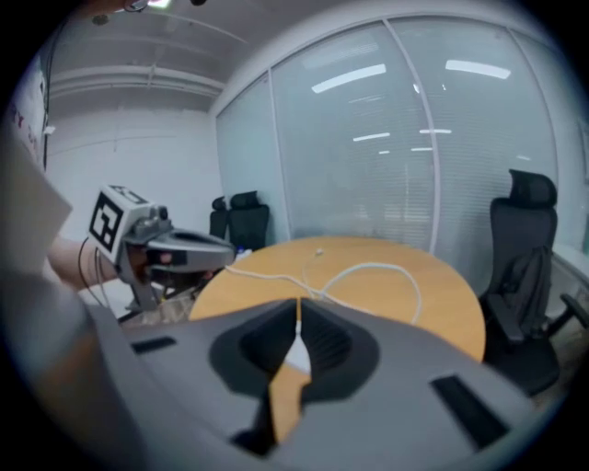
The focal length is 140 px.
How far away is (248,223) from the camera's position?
1.290 m

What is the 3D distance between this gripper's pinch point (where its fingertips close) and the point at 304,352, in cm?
19.9

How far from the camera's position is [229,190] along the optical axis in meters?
1.632

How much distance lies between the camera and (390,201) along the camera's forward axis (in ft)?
2.392

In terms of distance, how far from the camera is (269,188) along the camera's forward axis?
4.075 ft

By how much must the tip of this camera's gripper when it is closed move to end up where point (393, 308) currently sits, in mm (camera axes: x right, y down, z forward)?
(253, 145, 184)

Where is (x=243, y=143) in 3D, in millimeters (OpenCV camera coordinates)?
(-585, -946, 1276)

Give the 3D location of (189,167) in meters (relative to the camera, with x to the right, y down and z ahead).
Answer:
(-1.452, -0.860, 1.463)

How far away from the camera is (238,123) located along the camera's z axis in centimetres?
123.9

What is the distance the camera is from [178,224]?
1.446 meters

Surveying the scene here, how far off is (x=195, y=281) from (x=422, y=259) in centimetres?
74.9

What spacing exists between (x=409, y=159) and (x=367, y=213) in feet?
1.344

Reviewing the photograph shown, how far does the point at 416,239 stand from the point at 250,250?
1.316 meters

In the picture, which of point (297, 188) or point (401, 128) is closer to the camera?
point (401, 128)

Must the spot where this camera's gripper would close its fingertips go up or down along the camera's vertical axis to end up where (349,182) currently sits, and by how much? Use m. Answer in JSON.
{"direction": "up", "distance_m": 0.377}

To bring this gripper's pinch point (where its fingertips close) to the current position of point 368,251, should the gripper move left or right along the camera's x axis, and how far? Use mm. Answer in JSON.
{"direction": "right", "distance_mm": 358}

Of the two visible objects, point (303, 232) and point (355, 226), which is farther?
point (303, 232)

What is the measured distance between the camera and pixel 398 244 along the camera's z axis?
0.665 meters

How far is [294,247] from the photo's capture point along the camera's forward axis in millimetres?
809

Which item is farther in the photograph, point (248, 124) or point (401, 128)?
point (248, 124)

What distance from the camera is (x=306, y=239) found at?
0.941 meters

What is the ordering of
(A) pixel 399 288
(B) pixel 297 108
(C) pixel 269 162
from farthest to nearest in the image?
(C) pixel 269 162
(B) pixel 297 108
(A) pixel 399 288

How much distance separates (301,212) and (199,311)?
3.085 feet

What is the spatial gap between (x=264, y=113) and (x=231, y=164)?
0.722m

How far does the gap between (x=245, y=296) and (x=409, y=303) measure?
19.04 inches

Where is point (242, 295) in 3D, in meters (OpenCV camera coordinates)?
(-0.181, 0.206, 0.409)

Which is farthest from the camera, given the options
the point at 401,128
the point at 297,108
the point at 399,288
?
the point at 297,108
